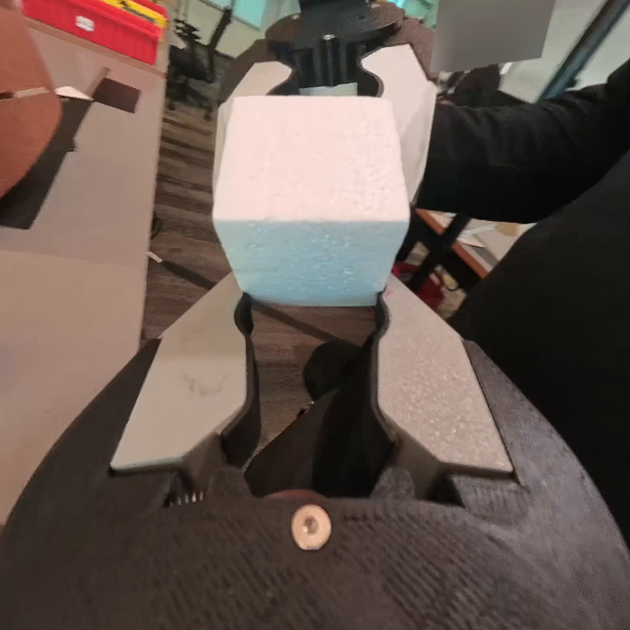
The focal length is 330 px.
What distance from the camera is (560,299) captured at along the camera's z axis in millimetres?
206

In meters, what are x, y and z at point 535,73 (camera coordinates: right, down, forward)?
(2.483, -2.729, 3.546)

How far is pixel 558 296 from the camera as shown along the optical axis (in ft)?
0.680

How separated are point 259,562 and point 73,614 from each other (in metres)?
0.024

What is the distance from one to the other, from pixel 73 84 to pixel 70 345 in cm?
90.9

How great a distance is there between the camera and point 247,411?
7.4 centimetres

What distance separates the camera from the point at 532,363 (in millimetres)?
204

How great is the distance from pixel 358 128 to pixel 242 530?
0.324 feet

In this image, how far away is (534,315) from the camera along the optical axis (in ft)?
0.711

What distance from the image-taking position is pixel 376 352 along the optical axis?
0.088 metres

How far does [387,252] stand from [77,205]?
583mm

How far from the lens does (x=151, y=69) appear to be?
117.7cm

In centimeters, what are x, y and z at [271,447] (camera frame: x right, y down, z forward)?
(-6.0, 18.0, 45.8)

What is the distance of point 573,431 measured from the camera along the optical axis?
0.174 meters

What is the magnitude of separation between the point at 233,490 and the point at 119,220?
57.6 cm

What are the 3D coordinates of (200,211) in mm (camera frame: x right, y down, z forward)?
(-744, -684, 2086)

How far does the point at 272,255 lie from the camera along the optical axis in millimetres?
93

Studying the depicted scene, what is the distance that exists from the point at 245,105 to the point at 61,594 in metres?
0.113
